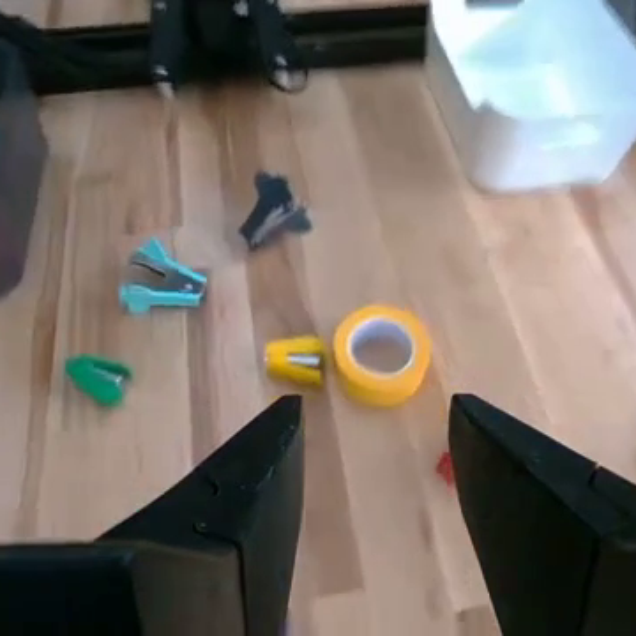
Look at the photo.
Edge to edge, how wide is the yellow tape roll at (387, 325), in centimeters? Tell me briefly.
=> Roughly 5.9 centimeters.
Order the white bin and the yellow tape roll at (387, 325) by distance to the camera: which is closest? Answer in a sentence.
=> The yellow tape roll is in front.
